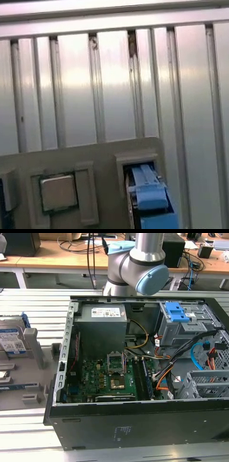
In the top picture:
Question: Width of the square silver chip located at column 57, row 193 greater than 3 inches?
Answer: no

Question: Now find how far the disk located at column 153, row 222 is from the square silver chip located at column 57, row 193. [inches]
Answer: 6.4 inches

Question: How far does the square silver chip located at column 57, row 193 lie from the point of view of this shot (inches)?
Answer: 13.0 inches

